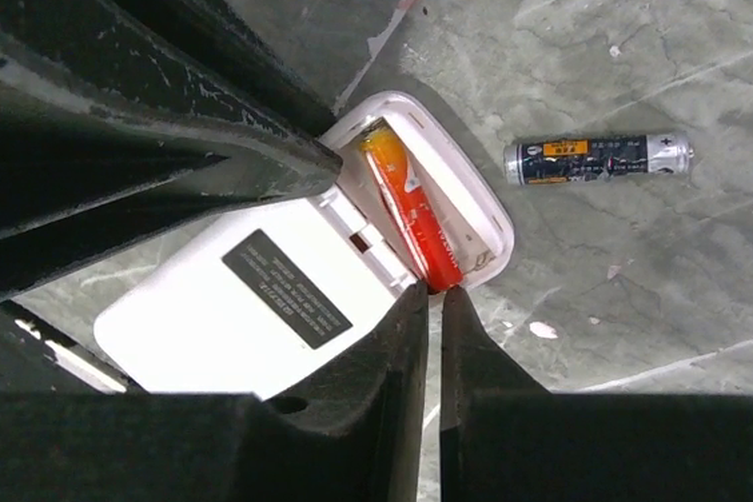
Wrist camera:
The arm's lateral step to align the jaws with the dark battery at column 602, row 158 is 0.039 metres right.
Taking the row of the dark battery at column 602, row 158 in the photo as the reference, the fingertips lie below it.
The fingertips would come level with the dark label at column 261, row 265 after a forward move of 0.012 metres.
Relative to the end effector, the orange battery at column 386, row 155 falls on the left.
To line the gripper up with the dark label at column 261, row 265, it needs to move 0.048 metres left.
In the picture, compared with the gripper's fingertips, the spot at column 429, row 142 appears higher.
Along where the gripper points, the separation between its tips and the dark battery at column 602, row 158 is 0.015 metres.
